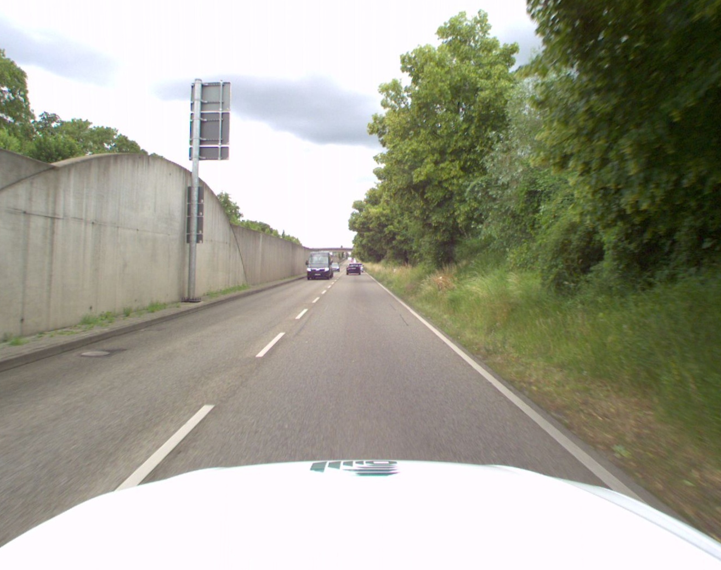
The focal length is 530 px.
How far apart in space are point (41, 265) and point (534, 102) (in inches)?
370

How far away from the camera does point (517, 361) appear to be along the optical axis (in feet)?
26.4

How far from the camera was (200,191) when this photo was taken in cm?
1893

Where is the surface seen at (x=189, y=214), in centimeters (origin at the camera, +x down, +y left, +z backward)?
(-252, 616, -1886)

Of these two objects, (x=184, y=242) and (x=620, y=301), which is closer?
(x=620, y=301)

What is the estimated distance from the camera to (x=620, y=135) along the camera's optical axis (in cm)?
470

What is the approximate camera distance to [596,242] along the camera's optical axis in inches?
358

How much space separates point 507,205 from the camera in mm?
17051

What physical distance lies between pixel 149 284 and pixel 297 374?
33.0ft

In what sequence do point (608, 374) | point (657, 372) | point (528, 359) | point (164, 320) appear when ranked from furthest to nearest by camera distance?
point (164, 320) → point (528, 359) → point (608, 374) → point (657, 372)

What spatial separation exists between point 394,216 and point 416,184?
18.4 m

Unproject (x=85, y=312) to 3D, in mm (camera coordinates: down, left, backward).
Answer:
(611, 6261, -11984)

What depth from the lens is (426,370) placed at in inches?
301

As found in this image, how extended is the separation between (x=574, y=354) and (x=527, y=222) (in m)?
8.64

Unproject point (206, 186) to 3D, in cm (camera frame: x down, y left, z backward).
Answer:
(-394, 624, -2118)

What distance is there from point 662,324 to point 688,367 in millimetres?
987

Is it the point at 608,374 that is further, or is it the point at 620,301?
the point at 620,301

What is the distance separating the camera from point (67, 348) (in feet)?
30.2

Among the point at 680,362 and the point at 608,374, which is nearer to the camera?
the point at 680,362

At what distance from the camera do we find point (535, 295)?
34.1 ft

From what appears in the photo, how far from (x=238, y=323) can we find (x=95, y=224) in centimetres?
411

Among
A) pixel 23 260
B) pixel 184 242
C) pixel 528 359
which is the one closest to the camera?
pixel 528 359

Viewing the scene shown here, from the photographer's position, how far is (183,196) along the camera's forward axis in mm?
18476
